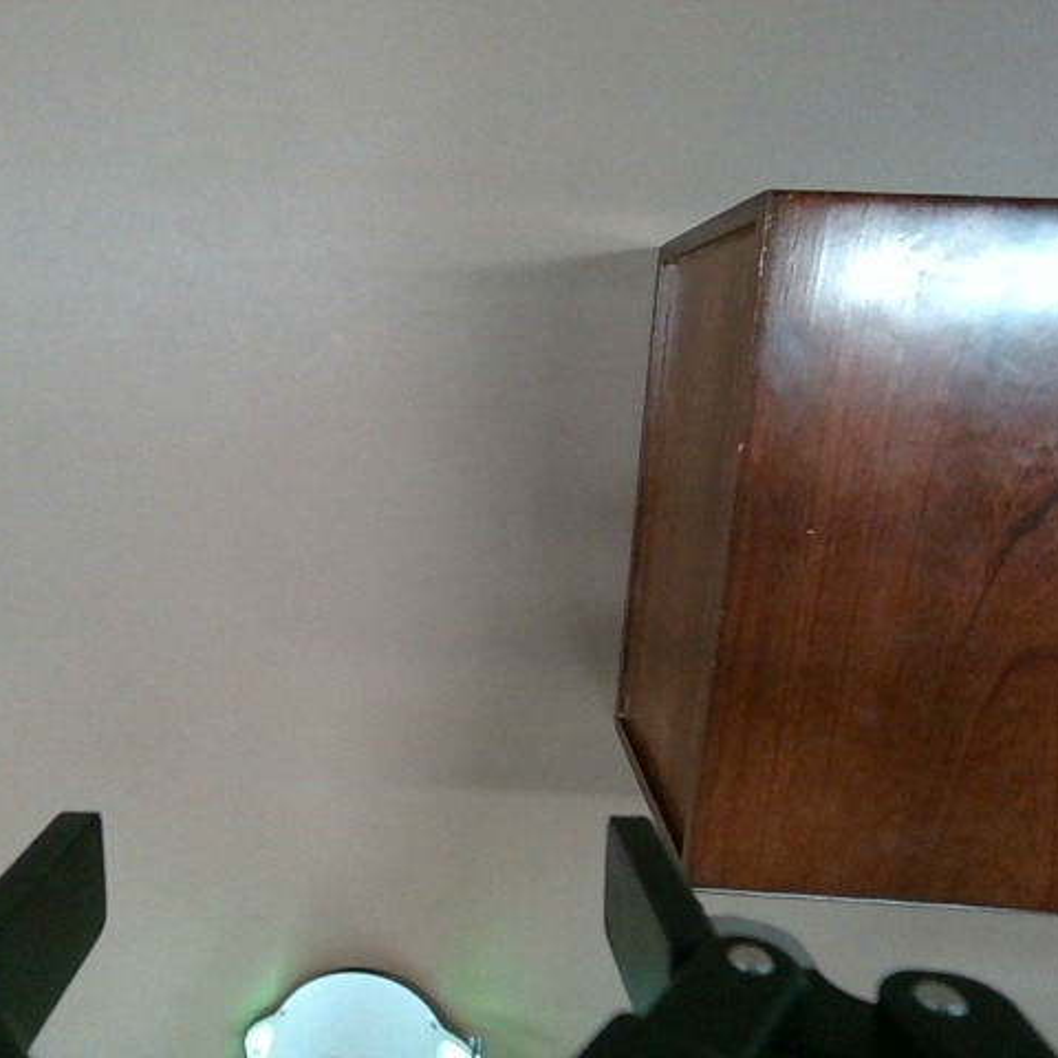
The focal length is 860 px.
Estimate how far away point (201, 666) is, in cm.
65.4
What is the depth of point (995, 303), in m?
0.373
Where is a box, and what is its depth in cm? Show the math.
Position in the image: (887, 552)
Edges: (860, 195), (860, 895)
Size in the image = 895 - 195 = 700 px
Physical size ≈ 34.1 cm
Depth = focal length * physical size / size in the image = 860 * 34.1 / 700 = 41.9 cm
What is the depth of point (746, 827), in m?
0.431
